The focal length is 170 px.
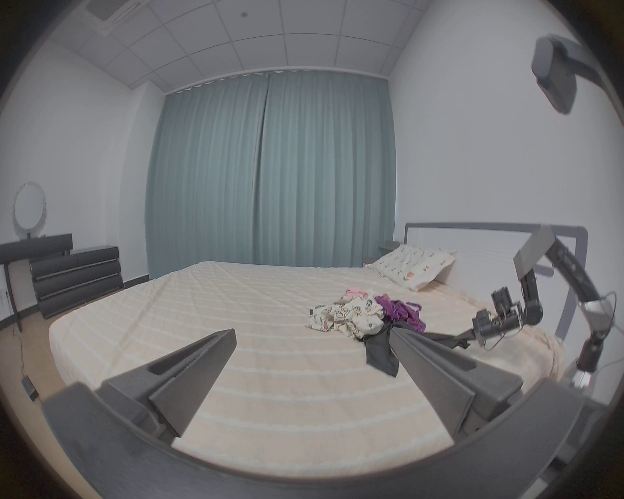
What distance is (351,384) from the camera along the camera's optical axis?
13.36 inches

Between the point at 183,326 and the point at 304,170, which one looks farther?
the point at 304,170

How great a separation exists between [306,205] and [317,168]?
17.17 inches

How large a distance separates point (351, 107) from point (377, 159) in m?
0.75

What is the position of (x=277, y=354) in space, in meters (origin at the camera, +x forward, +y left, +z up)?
(0.439, 0.098, -0.308)

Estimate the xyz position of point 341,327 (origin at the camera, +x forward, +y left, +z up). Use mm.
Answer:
(567, -107, -278)

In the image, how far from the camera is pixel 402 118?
146.8 centimetres

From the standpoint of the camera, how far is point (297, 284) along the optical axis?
108.0cm

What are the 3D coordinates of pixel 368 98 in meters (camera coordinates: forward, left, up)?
(1.636, -0.722, 1.924)

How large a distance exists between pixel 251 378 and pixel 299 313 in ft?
1.23

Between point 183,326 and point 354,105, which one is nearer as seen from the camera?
point 183,326

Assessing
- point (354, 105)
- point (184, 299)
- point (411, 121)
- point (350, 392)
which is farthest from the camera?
point (354, 105)

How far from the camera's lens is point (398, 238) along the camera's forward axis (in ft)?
5.70

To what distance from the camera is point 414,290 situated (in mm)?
911

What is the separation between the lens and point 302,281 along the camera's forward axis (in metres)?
1.14

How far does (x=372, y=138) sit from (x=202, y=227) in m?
2.30

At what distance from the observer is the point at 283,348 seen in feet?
1.55

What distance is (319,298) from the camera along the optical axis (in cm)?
86.2

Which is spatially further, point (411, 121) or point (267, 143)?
point (267, 143)

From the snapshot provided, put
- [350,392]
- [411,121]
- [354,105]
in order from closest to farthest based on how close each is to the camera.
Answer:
[350,392], [411,121], [354,105]

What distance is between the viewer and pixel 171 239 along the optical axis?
1.84 meters

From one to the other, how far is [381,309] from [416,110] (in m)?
1.89

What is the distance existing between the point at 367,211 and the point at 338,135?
0.94 metres
